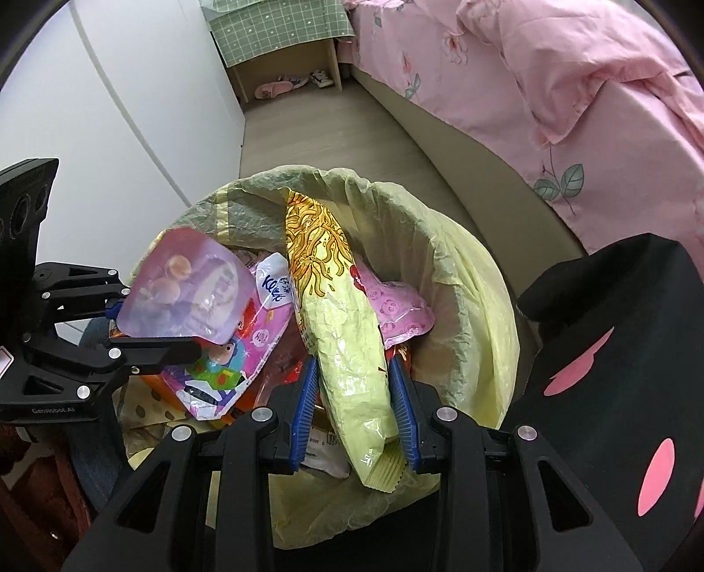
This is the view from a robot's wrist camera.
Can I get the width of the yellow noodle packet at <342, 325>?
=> My estimate is 1.3 in.
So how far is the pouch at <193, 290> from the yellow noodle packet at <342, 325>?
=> The distance is about 3.5 in.
